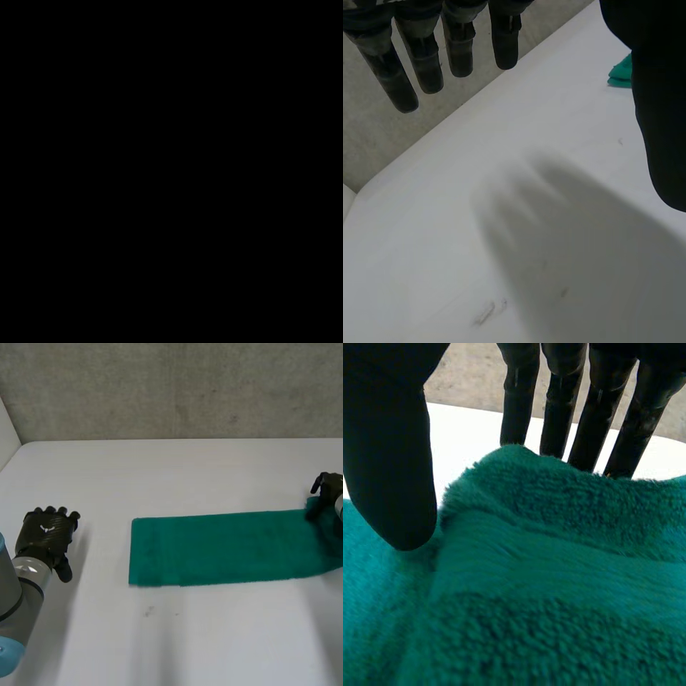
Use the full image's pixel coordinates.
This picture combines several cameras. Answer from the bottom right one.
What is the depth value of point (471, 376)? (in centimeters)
roughly 48.2 cm
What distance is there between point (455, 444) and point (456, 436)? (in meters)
roughly 0.030 m
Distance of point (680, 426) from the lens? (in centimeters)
roughly 49.5 cm
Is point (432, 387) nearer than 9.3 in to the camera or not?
no
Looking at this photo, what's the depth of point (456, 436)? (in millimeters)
roughly 357 mm
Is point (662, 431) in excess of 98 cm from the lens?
no
